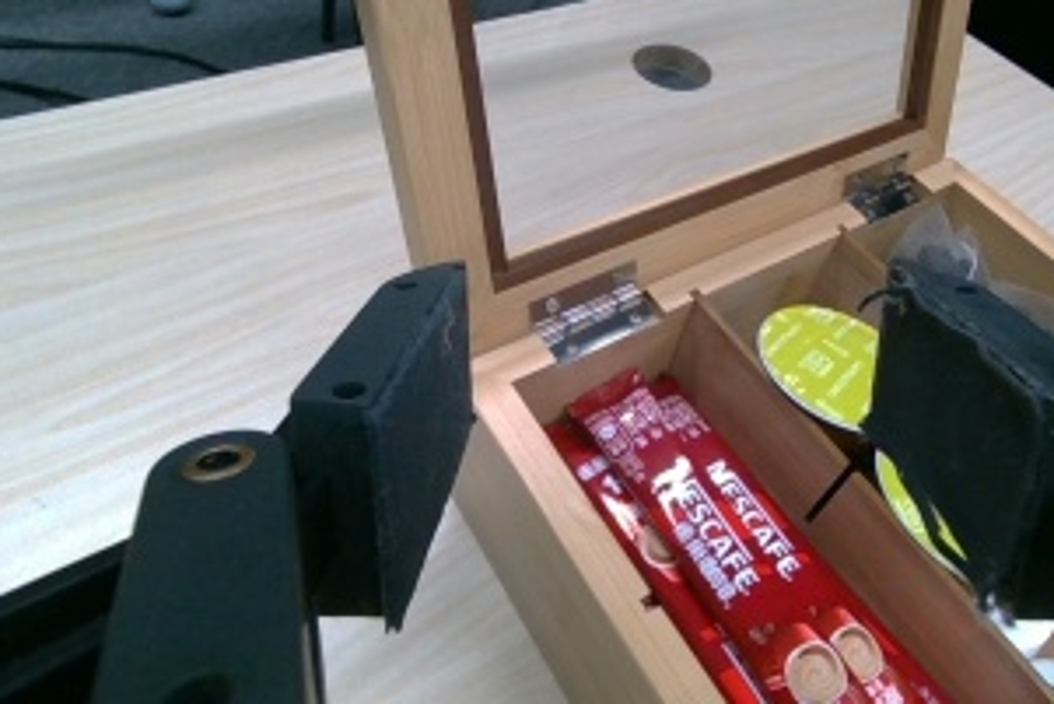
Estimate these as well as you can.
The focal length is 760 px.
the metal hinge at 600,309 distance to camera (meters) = 0.231
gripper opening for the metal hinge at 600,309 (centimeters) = 1.9
